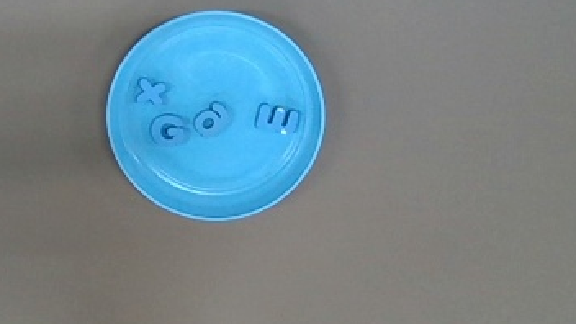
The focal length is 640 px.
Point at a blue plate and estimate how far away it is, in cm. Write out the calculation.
Pixel: (216, 95)
Opposite edges: (107, 116), (324, 116)
Size in the image = 324 − 107 = 217 px
Physical size ≈ 19.7 cm
Distance from the camera = focal length × physical size ÷ size in the image = 640 × 19.7 ÷ 217 = 58.1 cm
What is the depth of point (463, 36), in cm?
56.9
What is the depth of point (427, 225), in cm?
61.9
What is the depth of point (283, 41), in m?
0.559
